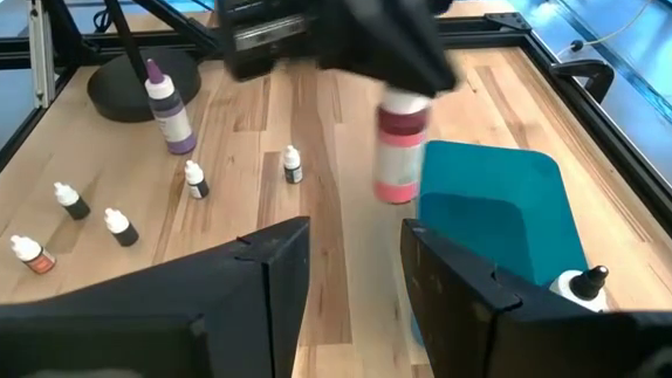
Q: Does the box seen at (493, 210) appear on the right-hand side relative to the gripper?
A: Yes.
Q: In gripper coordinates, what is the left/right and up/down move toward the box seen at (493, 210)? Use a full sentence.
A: The alignment correction needed for the box seen at (493, 210) in the gripper's own frame is 0.165 metres to the right and 0.123 metres down.
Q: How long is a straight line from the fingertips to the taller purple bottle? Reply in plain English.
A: Distance from the fingertips to the taller purple bottle: 0.371 metres.
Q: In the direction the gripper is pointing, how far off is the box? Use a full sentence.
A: In the gripper's forward direction, the gap from the tips to the box measures 0.259 metres.
